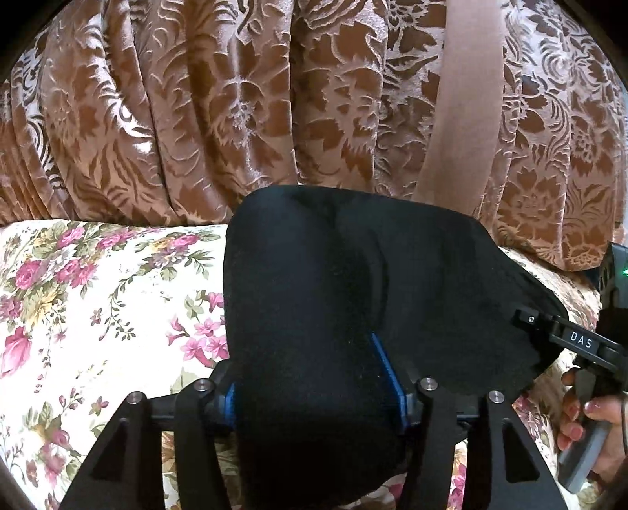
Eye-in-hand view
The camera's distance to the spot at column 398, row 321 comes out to fourteen centimetres.
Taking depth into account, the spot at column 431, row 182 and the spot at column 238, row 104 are twenty-six centimetres apart.
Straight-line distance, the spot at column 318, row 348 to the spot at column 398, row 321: seven centimetres.
